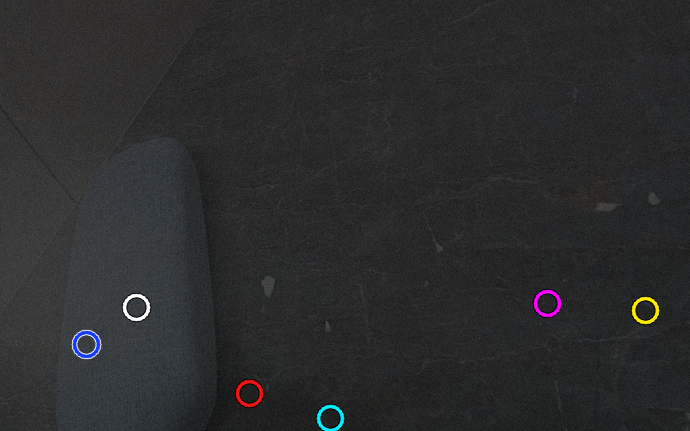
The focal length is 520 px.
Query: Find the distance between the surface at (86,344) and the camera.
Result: 0.182 m.
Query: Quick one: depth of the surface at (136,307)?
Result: 0.188 m.
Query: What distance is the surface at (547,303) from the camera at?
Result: 0.201 m.
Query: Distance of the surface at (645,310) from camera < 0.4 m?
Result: Yes.
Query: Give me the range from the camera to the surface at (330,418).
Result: 0.187 m.
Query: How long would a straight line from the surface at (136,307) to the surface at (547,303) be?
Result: 0.146 m.
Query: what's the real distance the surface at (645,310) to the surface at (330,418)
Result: 0.104 m.
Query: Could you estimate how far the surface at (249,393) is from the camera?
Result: 0.198 m.
